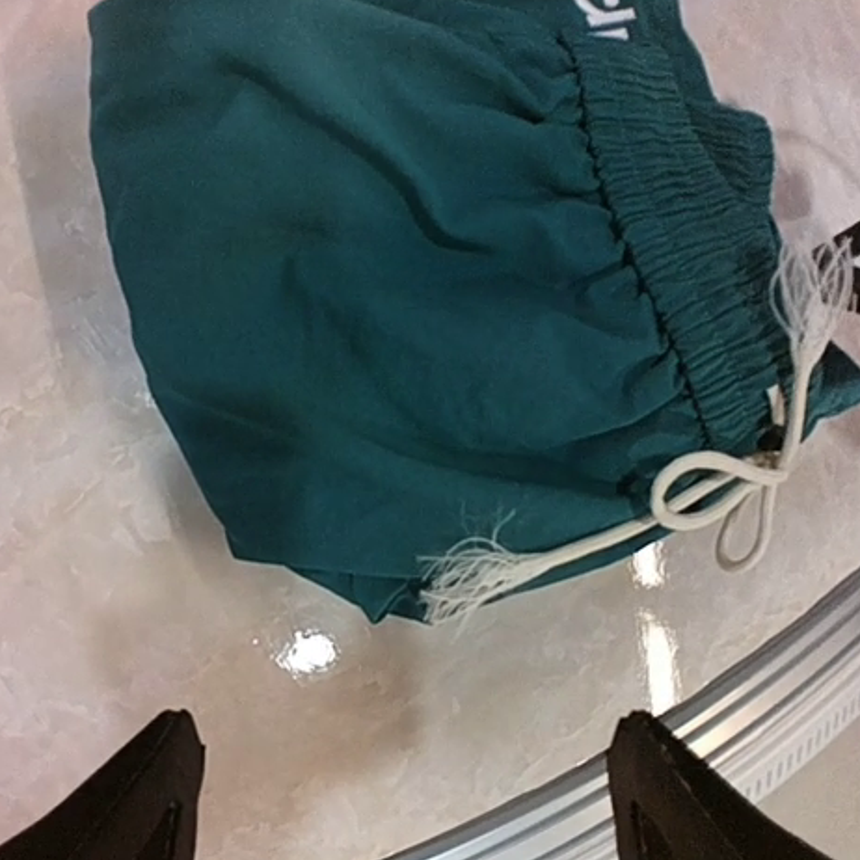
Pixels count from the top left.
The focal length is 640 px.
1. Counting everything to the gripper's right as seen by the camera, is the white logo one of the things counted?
Yes.
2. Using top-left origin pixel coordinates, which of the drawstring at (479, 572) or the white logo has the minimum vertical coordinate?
The white logo.
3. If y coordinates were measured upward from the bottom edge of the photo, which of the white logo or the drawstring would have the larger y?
The white logo.
